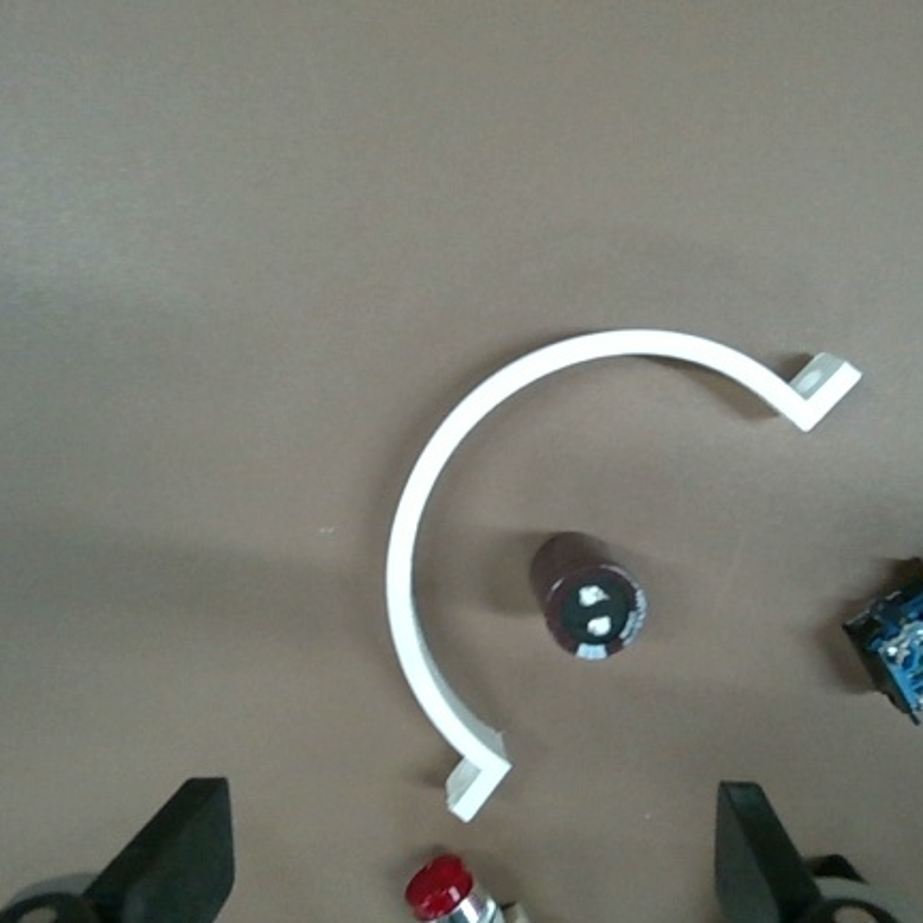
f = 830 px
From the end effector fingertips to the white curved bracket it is 0.182 m.
